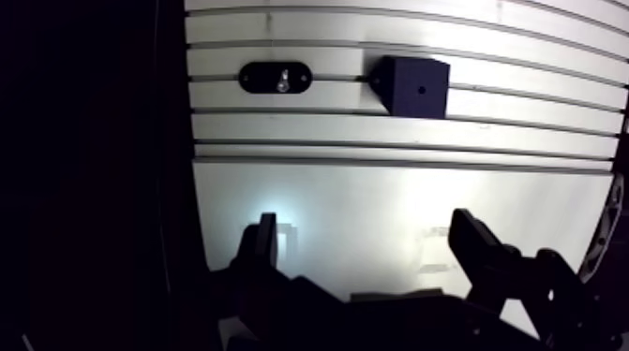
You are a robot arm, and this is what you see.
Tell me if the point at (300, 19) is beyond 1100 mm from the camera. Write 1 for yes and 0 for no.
0
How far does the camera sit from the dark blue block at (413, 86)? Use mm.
437
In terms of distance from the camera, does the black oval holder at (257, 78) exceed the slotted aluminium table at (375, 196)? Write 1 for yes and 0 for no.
0
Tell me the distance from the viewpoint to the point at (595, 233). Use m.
0.595
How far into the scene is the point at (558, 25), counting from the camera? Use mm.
453
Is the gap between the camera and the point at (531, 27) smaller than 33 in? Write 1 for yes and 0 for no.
1
